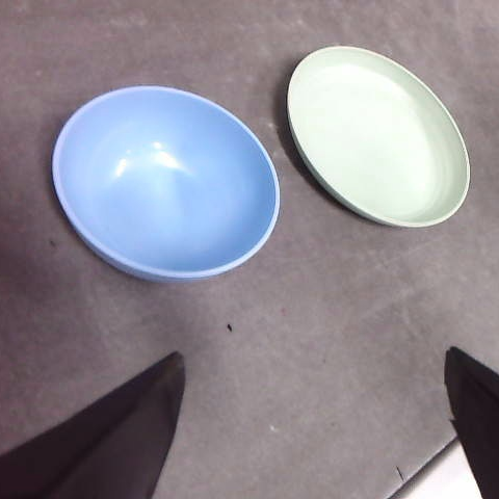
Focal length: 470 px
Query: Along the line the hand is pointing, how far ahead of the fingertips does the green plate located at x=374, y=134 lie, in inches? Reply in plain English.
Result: The remaining forward travel before the fingers are even with the green plate located at x=374, y=134 is 14.9 in.
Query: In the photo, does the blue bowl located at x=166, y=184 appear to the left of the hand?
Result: Yes.
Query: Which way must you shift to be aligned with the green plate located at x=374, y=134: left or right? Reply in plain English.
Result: To center on the green plate located at x=374, y=134, the arm must translate right.
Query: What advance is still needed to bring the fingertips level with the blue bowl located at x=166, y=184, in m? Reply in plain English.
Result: Projected onto the approach axis, the distance from the fingertips to the blue bowl located at x=166, y=184 comes to 0.231 m.
